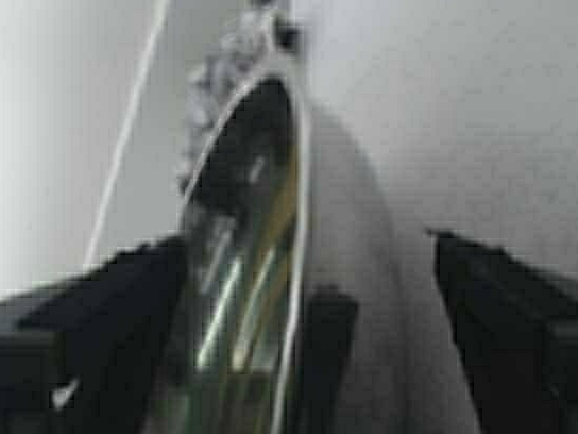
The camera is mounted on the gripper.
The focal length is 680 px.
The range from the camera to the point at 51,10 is 61.0 cm.
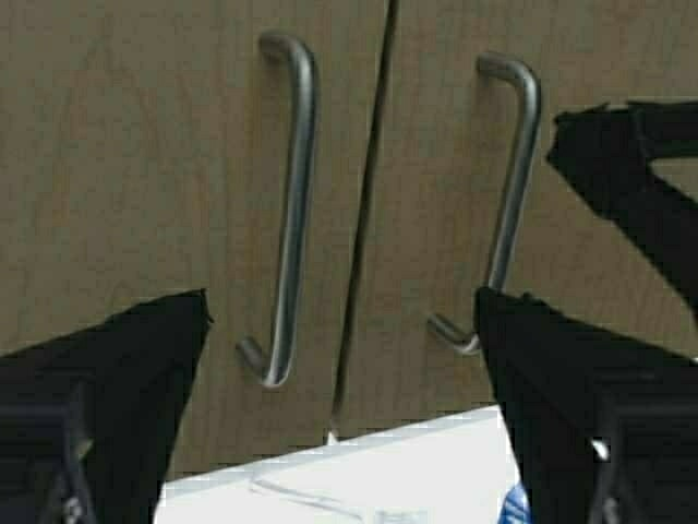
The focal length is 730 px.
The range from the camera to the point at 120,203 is 20.4 cm.
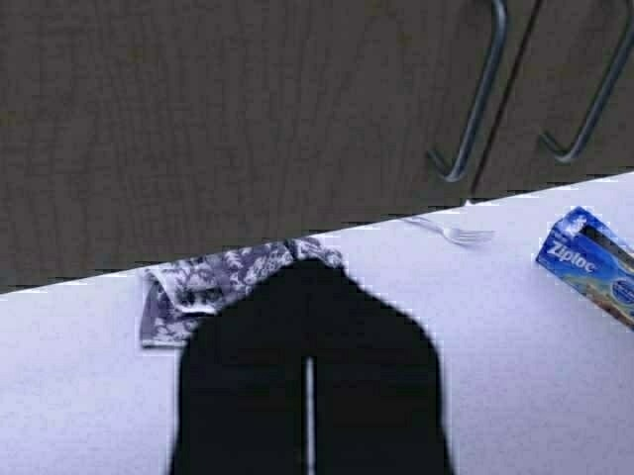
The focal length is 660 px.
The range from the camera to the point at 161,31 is 25.9 cm.
